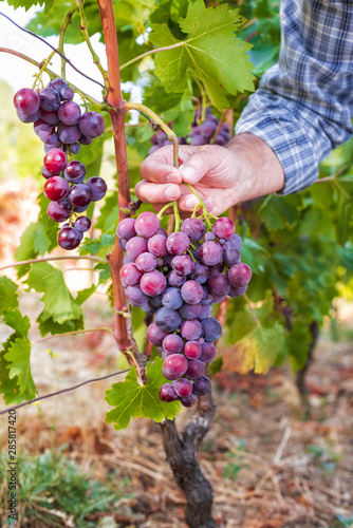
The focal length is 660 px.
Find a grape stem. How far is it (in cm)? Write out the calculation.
Location: (170, 138)
Edge pixels: (144, 105), (179, 229)
Size in the image = √((179 − 144)² + (229 − 105)²) = 129 px
True size ≈ 13.1 cm
Distance = focal length × true size ÷ size in the image = 660 × 13.1 ÷ 129 = 67.0 cm
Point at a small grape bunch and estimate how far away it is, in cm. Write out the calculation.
Location: (182, 291)
Edge pixels: (184, 220), (190, 406)
Size in the image = √((190 − 184)² + (406 − 220)²) = 186 px
True size ≈ 18.5 cm
Distance = focal length × true size ÷ size in the image = 660 × 18.5 ÷ 186 = 65.6 cm
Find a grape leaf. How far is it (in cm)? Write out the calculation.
Location: (140, 398)
Edge pixels: (106, 414), (166, 381)
Size in the image = √((166 − 106)² + (414 − 381)²) = 68 px
True size ≈ 7.6 cm
Distance = focal length × true size ÷ size in the image = 660 × 7.6 ÷ 68 = 73.8 cm
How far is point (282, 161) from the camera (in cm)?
90.6
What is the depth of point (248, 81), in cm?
76.1
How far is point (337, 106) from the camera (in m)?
0.948
